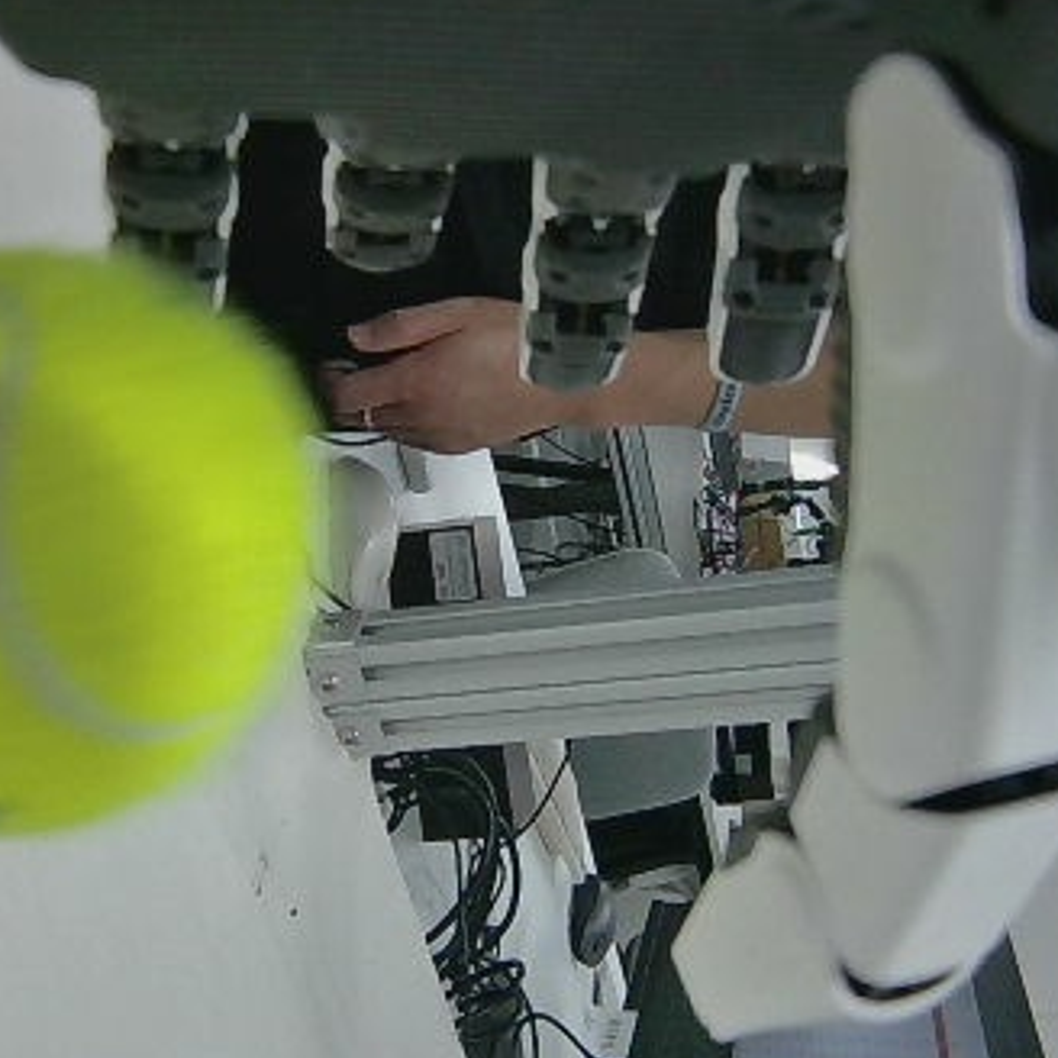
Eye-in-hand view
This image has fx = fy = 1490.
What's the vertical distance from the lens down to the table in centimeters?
24.6 cm
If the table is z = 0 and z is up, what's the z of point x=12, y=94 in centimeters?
0.0 cm
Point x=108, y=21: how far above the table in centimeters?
20.7 cm
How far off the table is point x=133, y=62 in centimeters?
20.7 cm
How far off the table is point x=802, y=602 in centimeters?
22.1 cm
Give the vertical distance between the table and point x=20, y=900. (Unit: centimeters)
0.0 cm
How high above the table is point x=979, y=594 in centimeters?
25.3 cm
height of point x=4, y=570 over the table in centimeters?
18.2 cm
